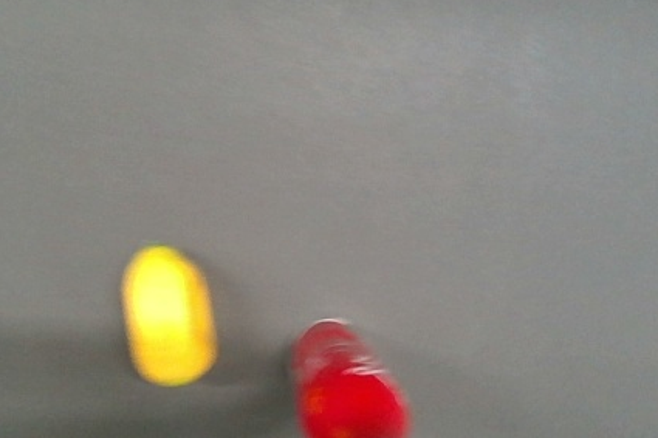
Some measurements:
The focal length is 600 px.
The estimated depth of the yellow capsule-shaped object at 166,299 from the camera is 32.8 centimeters.
